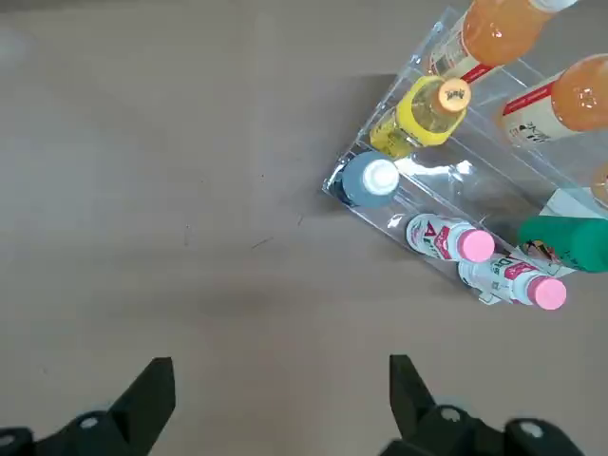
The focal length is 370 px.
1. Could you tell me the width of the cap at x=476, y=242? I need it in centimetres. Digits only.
4.0
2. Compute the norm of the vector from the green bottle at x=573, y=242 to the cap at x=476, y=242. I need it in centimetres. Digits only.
11.4
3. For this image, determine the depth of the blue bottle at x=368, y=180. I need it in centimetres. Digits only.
40.6
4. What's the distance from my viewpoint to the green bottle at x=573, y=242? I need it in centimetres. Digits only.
43.1
